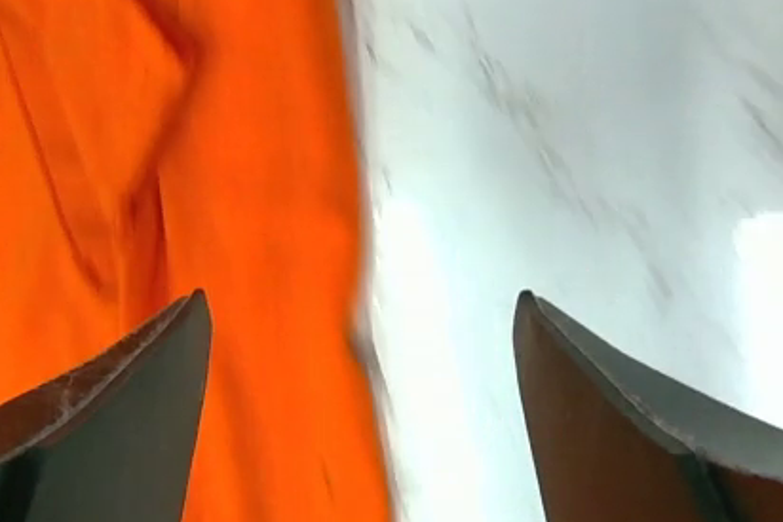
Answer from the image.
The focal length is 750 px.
the bright orange cotton t-shirt @ (95, 25) left/right from fingers (inches; count right as positive) = -3.3
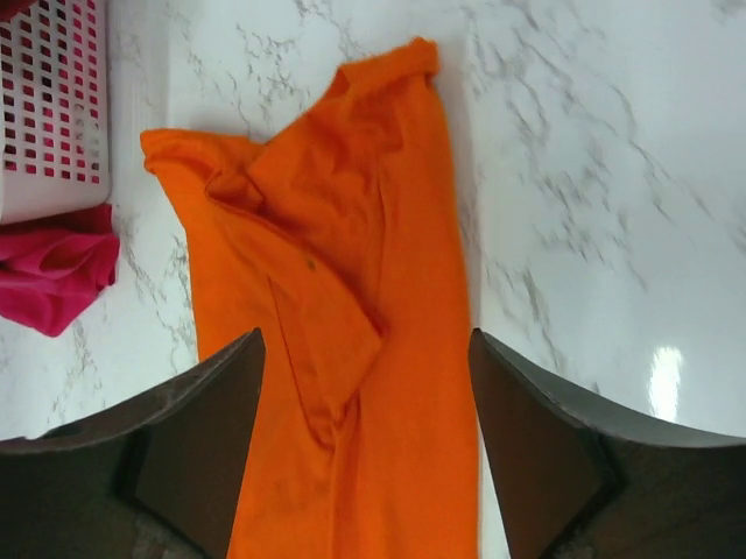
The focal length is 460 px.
the white basket @ (53, 43) left/right from fingers (inches; use signs: + is right) = -8.7
